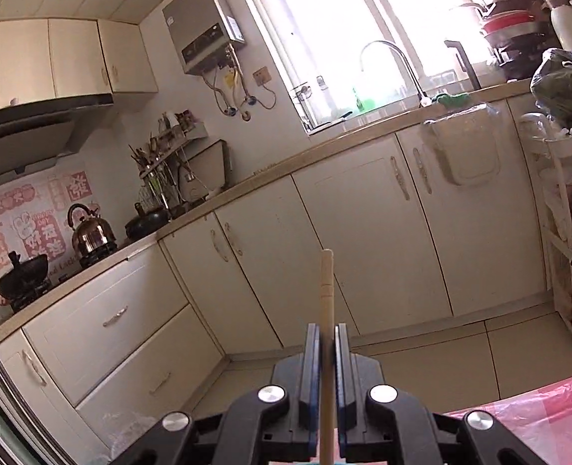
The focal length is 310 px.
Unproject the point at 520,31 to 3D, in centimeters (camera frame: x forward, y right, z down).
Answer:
(69.3, 80.6, -77.7)

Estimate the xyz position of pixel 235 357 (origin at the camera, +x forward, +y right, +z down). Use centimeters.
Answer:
(148.7, -27.3, 63.6)

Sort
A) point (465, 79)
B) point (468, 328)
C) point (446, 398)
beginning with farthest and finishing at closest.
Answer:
point (465, 79)
point (468, 328)
point (446, 398)

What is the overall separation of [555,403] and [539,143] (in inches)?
25.05

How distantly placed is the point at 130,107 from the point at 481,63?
207.3 centimetres

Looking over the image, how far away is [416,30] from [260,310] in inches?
60.21

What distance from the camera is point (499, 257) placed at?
82.1 cm

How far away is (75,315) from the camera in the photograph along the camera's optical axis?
3.047ft

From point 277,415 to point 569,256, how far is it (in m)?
0.85

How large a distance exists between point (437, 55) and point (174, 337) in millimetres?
1819

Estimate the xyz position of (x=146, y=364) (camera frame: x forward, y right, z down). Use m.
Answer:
(1.113, -0.604, 0.530)

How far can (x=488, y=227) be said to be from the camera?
2.660ft

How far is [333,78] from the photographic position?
1420mm

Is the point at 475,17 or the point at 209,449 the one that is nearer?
the point at 209,449

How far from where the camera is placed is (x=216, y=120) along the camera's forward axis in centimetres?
169.2

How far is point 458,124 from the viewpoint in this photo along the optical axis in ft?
2.14

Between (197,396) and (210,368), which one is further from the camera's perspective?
(210,368)

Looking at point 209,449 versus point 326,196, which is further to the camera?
point 326,196

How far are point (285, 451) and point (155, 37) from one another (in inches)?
92.24

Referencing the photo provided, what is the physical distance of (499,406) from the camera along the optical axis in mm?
237

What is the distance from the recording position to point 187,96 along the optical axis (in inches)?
67.01

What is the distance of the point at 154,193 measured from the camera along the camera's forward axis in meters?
1.81

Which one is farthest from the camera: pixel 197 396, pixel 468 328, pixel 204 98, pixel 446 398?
pixel 204 98
